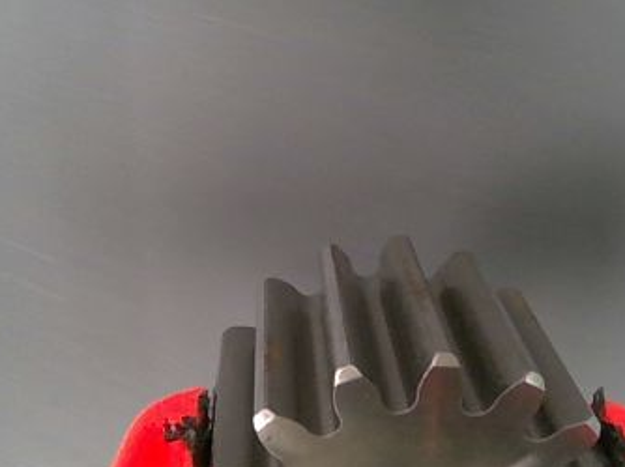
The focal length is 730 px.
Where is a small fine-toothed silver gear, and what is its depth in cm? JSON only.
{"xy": [406, 432], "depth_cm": 7.8}
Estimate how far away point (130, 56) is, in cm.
13.2
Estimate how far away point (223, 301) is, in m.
0.16
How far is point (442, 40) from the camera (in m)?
0.13
